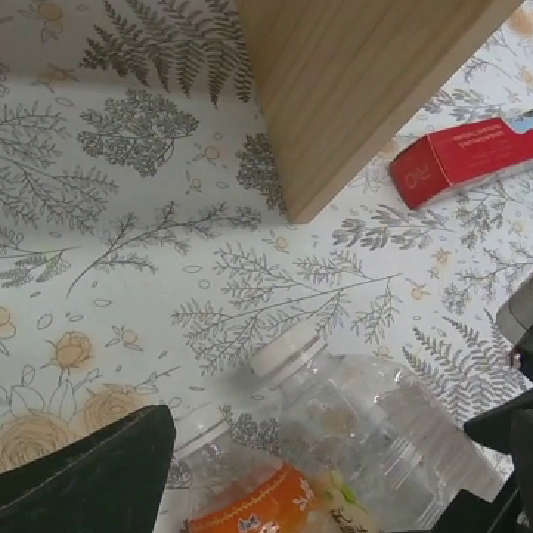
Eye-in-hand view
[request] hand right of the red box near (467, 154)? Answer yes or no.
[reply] no
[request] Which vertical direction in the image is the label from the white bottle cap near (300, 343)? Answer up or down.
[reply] down
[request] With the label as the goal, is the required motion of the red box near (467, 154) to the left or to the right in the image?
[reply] left
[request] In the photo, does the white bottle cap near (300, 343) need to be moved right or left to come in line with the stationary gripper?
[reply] right
